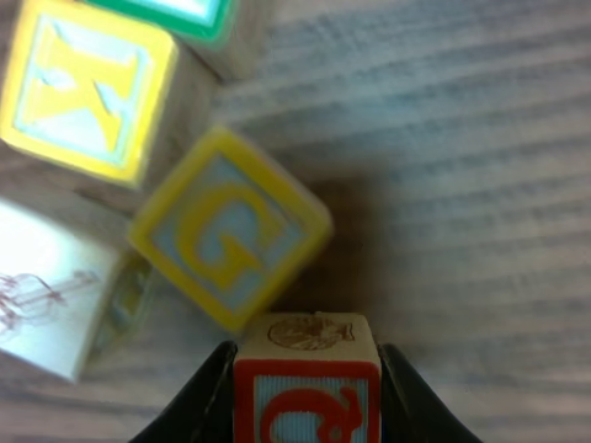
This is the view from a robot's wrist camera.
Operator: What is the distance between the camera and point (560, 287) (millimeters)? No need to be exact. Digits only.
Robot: 105
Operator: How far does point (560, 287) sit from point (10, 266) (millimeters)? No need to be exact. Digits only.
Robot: 132
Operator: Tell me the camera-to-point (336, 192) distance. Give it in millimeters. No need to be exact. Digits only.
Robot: 106
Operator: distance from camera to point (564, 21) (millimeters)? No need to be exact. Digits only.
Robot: 98
